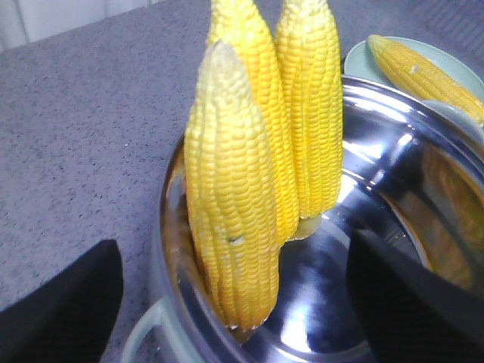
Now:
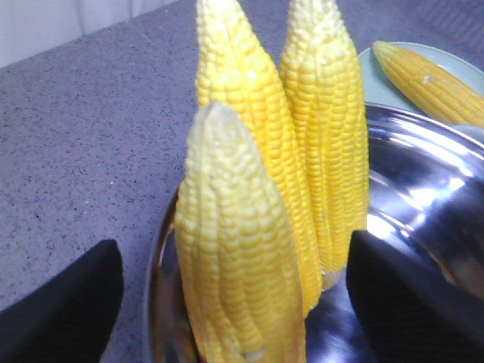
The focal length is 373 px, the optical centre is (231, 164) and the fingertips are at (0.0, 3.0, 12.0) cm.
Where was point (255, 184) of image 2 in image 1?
[244, 104]
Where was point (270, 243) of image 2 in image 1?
[252, 149]
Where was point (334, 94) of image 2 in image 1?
[315, 57]
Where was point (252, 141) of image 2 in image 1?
[244, 73]
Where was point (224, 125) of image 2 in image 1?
[225, 56]
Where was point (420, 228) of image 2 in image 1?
[379, 181]
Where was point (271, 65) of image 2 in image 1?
[266, 29]
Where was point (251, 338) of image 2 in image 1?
[234, 224]
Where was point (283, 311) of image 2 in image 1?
[259, 206]
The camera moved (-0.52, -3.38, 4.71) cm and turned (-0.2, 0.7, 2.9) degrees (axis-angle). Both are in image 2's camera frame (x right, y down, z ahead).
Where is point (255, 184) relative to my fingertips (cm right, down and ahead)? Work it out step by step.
Same point in image 1: (244, 104)
Lens distortion: small
With the camera's turn undone = (244, 104) rotated by (0.2, -0.7, -2.9) degrees = (236, 102)
Shift in y = 102 - 184 = -82 px
Pixels from centre = 102 - 164 = -62 px
Depth = (focal length * move down - pixels from centre * move ahead) / shift = (373 * (-3.38) - (-62) * 4.71) / (-82) = (-1260.74 - (-292.02)) / (-82) = -968.72 / (-82) = 11.8 cm
Right of the camera = (x - centre x) * depth / focal length = (255 - 231) * 11.8 / 373 = 0.8 cm
Down from the camera = (y - centre y) * depth / focal length = (184 - 164) * 11.8 / 373 = 0.6 cm
Offset = (right, down, depth) - fingertips = (0.8, 0.6, 11.8) - (0.0, 3.0, 12.0) = (0.8, -2.4, -0.2) cm
Would closing now pinch that exact spot? no
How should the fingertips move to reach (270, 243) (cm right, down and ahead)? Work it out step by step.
Same point in image 1: (252, 149)
Lens distortion: small
With the camera's turn undone = (252, 149) rotated by (0.2, -0.7, -2.9) degrees = (247, 147)
Shift in y = 147 - 243 = -96 px
Pixels from centre = 147 - 164 = -17 px
Depth = (focal length * move down - pixels from centre * move ahead) / shift = (373 * (-3.38) - (-17) * 4.71) / (-96) = (-1260.74 - (-80.07)) / (-96) = -1180.67 / (-96) = 12.3 cm
Right of the camera = (x - centre x) * depth / focal length = (270 - 231) * 12.3 / 373 = 1.3 cm
Down from the camera = (y - centre y) * depth / focal length = (243 - 164) * 12.3 / 373 = 2.6 cm
Offset = (right, down, depth) - fingertips = (1.3, 2.6, 12.3) - (0.0, 3.0, 12.0) = (1.3, -0.4, 0.3) cm
Would closing now pinch that exact spot? yes
